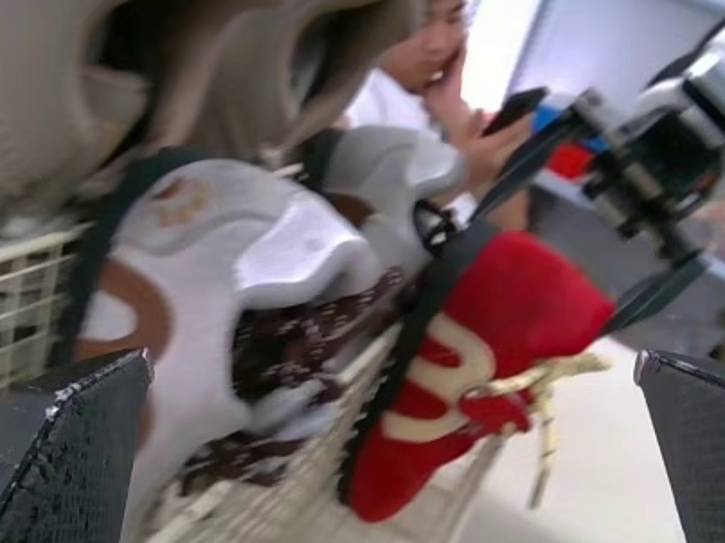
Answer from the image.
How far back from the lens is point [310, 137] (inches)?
about 11.8 inches
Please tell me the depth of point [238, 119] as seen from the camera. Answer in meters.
about 0.263 meters
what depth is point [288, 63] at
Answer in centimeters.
about 26.1 centimeters
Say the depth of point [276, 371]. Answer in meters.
about 0.182 meters
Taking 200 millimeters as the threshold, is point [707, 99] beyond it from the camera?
yep
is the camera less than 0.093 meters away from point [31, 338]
nope
